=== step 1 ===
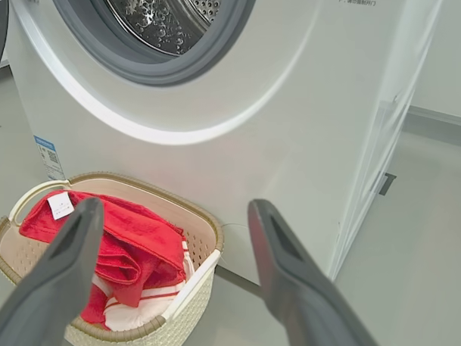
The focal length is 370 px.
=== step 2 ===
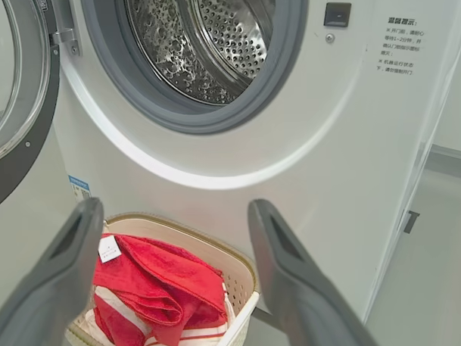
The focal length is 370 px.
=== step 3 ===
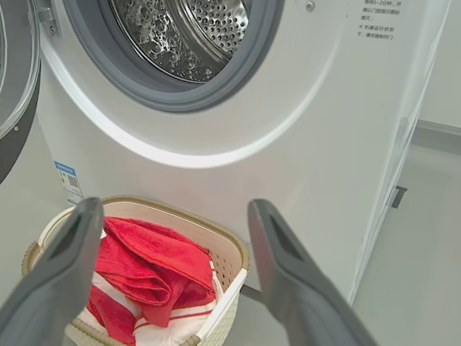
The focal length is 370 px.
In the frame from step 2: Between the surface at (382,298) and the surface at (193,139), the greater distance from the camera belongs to the surface at (382,298).
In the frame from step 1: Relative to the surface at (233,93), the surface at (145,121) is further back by 0.079 meters.
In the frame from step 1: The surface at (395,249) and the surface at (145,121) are 0.487 meters apart.
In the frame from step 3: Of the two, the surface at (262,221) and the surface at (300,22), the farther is the surface at (300,22).
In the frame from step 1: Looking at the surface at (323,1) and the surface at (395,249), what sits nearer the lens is the surface at (323,1).
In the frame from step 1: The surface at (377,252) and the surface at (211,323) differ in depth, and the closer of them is the surface at (211,323).
